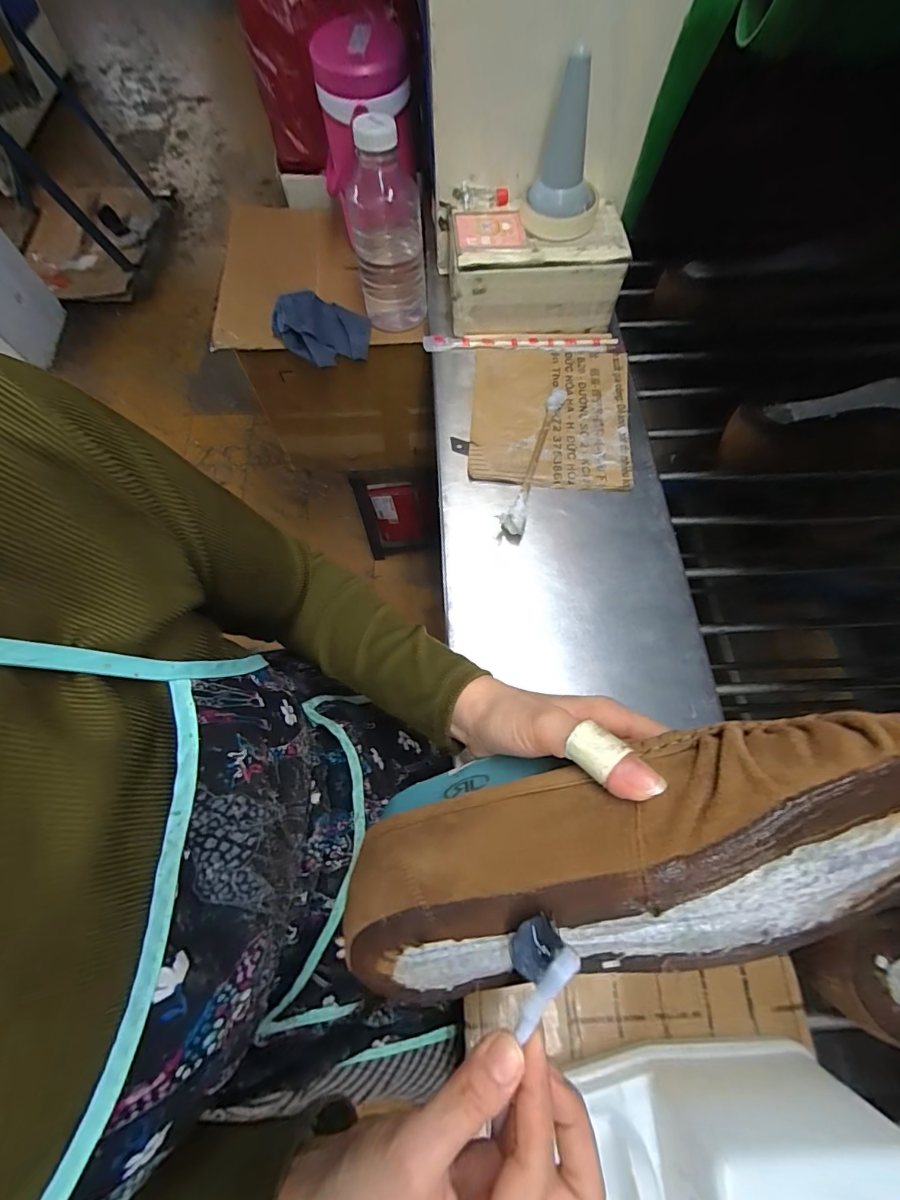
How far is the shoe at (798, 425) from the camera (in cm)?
53.3
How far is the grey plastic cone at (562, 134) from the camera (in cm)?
46.2
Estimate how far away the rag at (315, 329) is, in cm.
66.5
